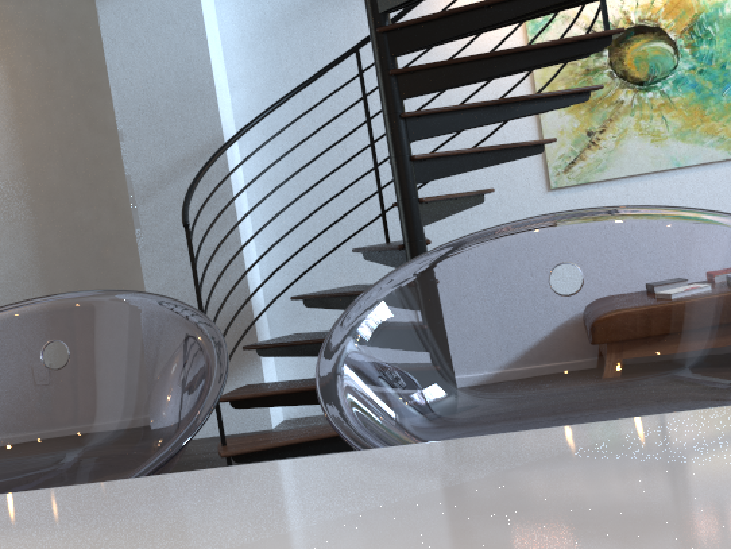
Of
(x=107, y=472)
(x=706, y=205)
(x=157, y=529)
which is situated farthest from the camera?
(x=706, y=205)

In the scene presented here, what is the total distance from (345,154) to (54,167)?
1.76 metres

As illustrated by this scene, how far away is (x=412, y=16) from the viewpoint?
21.9 feet

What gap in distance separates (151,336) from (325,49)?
5451 millimetres

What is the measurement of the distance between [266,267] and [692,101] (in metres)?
2.47

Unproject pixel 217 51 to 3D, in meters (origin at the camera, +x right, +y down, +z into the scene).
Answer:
(-0.83, -1.25, 6.73)

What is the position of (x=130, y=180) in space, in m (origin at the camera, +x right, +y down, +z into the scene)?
(-1.32, -0.53, 6.66)

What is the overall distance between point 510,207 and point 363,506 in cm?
597

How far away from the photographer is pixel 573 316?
4.61 ft

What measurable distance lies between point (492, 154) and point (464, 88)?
3.72ft

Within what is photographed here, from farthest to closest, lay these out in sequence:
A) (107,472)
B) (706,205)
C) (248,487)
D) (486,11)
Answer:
(706,205) → (486,11) → (107,472) → (248,487)

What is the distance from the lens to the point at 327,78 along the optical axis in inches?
266

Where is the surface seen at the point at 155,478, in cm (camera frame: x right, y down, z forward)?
(-17, 17, 98)

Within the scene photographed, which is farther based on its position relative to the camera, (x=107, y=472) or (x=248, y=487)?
(x=107, y=472)

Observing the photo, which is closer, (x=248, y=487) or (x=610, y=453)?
(x=610, y=453)

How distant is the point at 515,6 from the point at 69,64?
3100mm

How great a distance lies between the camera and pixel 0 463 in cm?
148

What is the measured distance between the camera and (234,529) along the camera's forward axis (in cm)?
76

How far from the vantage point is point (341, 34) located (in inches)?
265

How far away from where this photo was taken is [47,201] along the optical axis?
705 centimetres

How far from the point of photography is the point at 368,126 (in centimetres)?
621

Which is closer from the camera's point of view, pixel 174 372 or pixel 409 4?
pixel 174 372

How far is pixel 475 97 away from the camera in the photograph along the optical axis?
21.8 feet
